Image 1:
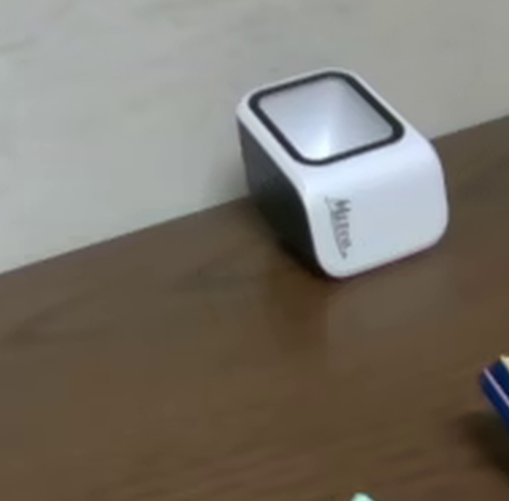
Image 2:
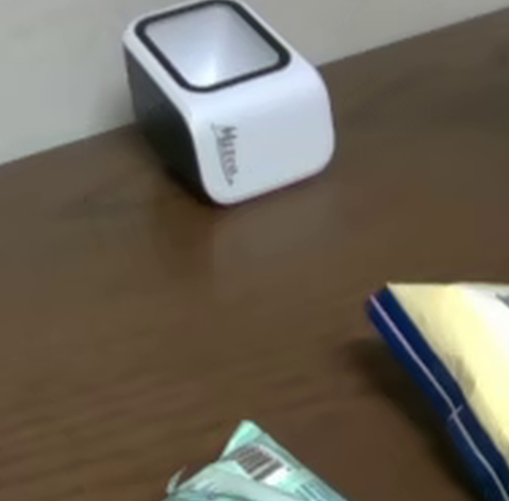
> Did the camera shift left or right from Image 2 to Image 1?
Left.
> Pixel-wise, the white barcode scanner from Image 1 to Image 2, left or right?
Left.
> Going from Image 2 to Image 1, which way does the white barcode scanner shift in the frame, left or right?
Right.
